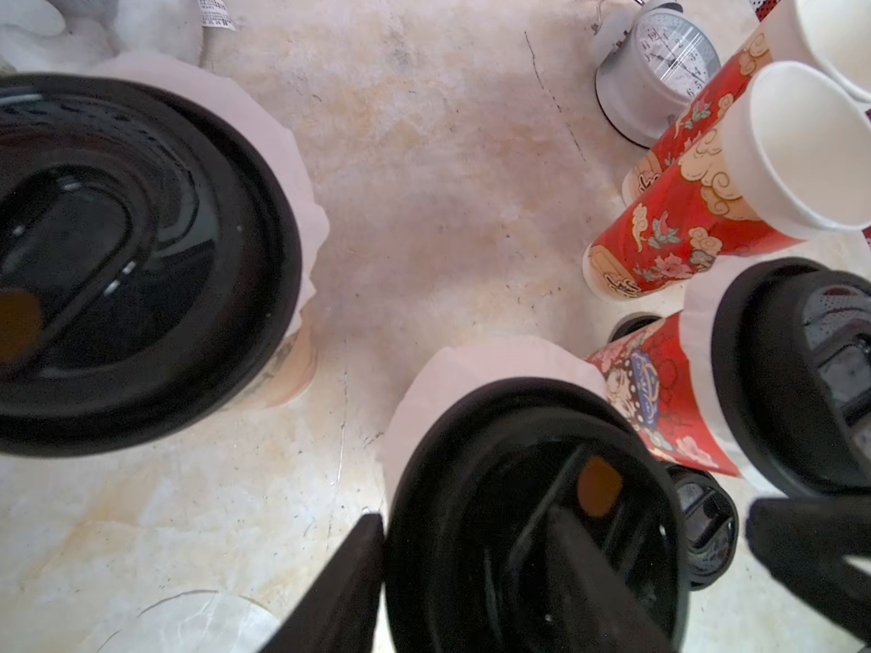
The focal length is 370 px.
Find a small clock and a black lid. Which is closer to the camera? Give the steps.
Small clock: at (653, 54), depth ≈ 35.1 cm
Black lid: at (113, 235), depth ≈ 8.3 cm
Compare the depths: 8.3 < 35.1
Answer: black lid
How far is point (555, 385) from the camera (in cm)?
10.9
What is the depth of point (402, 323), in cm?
28.4
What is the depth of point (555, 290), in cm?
32.4
